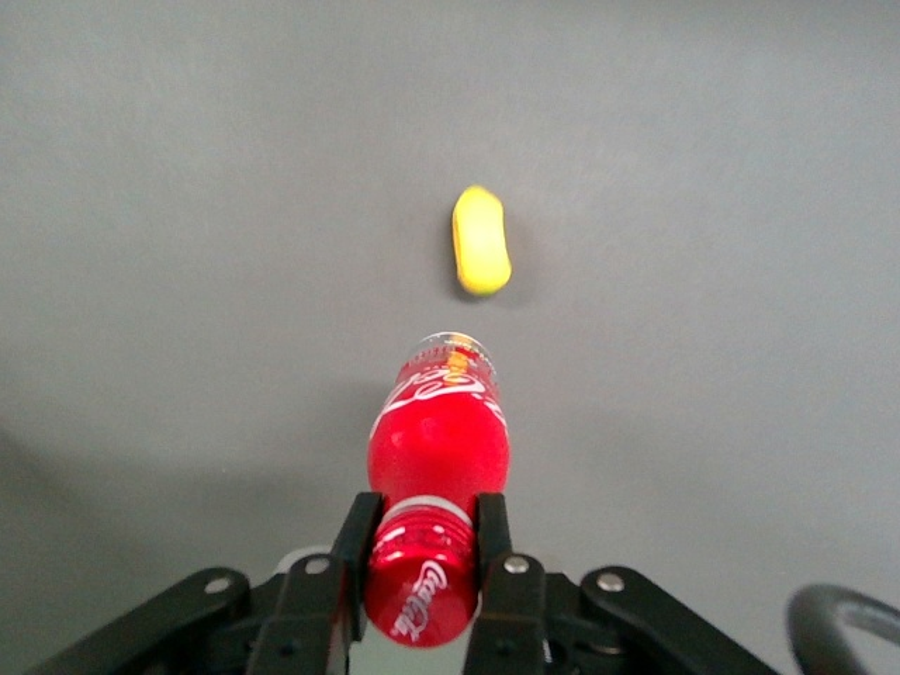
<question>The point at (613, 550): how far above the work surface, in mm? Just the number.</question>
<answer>0</answer>
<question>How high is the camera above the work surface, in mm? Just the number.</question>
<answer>469</answer>
